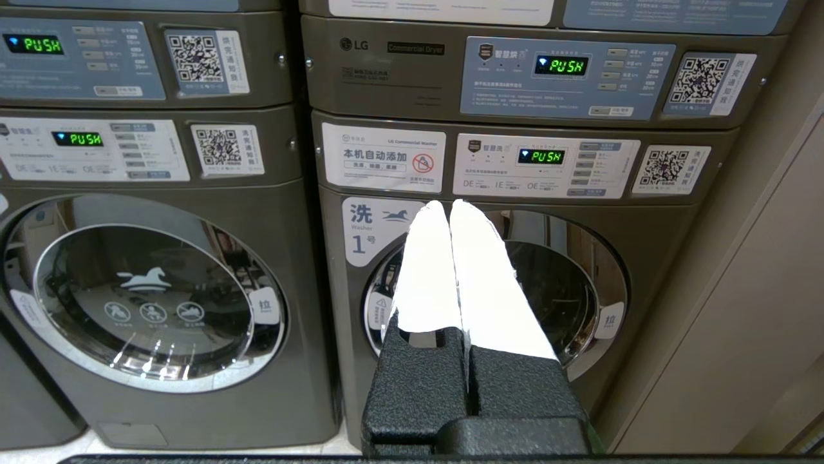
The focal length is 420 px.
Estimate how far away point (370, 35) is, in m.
0.533
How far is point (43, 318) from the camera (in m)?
0.833
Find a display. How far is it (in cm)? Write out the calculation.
Location: (553, 65)
Edge pixels: (536, 64), (586, 66)
Apparent size = sqrt((586 - 536)^2 + (66 - 64)^2) = 50 px
Physical size ≈ 6.6 cm
Depth = focal length * physical size / apparent size = 420 * 6.6 / 50 = 55.4 cm
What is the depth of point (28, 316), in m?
0.832
